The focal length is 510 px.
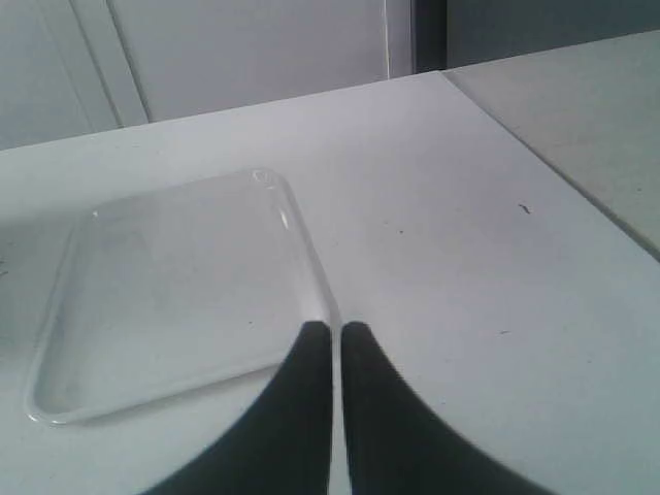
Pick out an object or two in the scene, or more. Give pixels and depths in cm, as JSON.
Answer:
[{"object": "tray", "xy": [176, 299], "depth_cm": 36.5}]

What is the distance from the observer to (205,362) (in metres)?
0.314

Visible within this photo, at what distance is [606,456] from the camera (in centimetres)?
23.7

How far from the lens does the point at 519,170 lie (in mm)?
456

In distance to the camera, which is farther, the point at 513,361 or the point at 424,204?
the point at 424,204

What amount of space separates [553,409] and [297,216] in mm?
253

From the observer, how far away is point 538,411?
259mm

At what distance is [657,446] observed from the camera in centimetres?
23.7

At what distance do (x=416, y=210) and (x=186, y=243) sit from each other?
0.639 feet

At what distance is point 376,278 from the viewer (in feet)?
1.198

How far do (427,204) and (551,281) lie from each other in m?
0.126

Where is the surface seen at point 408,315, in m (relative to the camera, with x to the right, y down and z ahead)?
(0.053, 0.059, 0.333)

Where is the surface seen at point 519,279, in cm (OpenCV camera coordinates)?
(12.9, 3.7, 34.4)

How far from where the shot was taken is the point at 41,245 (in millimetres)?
452

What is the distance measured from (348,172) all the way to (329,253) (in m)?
0.127

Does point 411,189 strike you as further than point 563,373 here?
Yes

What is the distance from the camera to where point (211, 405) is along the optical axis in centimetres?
28.7
